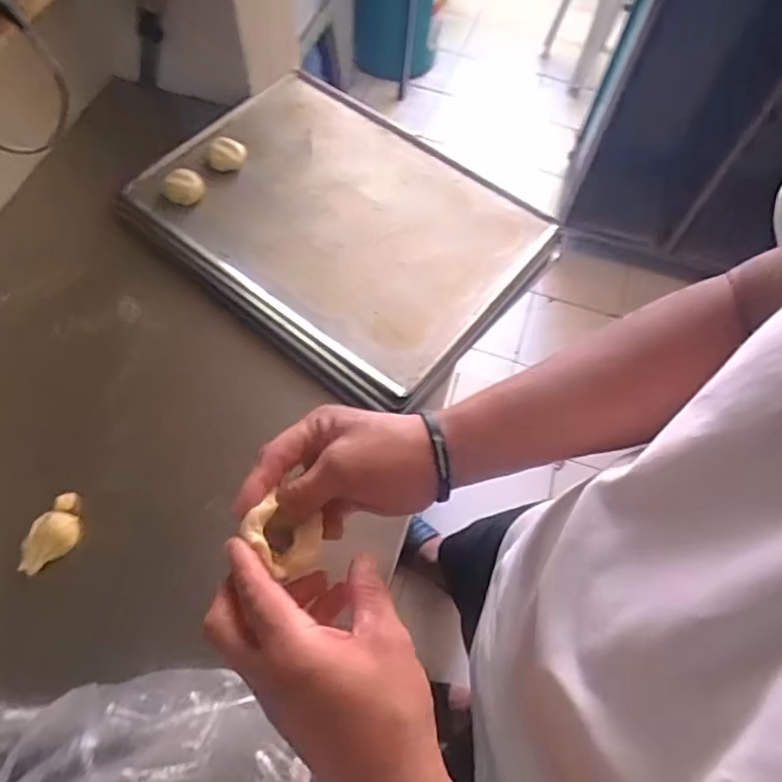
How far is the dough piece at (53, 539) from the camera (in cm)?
56.0
